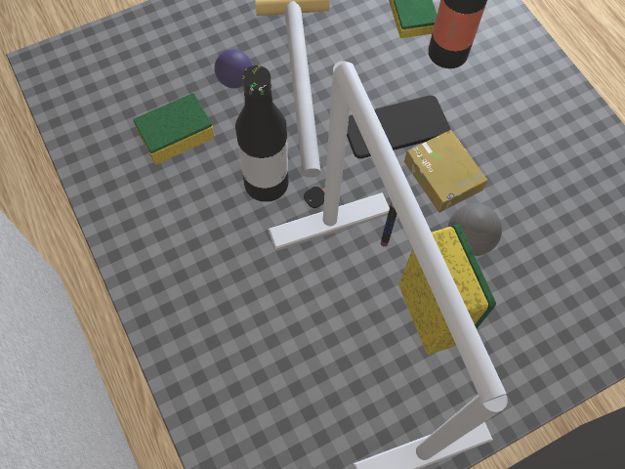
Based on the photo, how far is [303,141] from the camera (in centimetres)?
93.8

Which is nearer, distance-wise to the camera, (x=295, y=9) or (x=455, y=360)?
(x=455, y=360)

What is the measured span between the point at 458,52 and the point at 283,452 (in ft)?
1.948

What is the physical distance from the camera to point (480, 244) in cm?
85.0

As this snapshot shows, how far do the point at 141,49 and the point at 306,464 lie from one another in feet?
2.078

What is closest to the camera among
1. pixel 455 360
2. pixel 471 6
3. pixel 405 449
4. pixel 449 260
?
pixel 449 260

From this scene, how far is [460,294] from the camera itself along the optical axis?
54.2cm

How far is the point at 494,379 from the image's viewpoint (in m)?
0.499

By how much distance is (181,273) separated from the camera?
0.883 m

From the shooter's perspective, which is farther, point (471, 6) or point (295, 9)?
point (295, 9)

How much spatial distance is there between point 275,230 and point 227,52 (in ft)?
0.869

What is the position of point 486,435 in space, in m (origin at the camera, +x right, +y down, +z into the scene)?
(0.200, 0.230, 0.796)

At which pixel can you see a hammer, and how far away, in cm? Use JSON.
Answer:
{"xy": [299, 73], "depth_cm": 98.1}

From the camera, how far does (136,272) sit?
883mm

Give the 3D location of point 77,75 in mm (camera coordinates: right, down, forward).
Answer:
(-339, -229, 1004)

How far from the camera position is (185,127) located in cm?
92.9

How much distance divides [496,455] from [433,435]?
93.3 centimetres

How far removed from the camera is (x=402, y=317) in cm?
86.4
